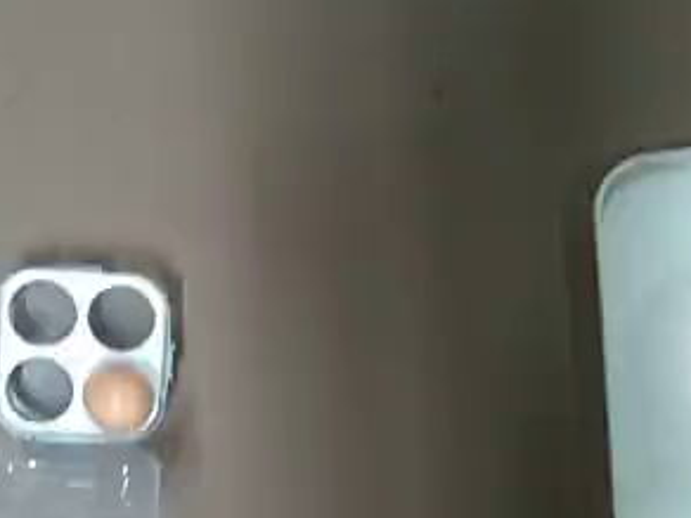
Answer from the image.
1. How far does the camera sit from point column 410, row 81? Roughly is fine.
599mm.
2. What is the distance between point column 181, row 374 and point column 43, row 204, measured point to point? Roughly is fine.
136mm.
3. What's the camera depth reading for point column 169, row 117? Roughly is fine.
568mm.
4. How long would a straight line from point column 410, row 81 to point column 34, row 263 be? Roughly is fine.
258mm.
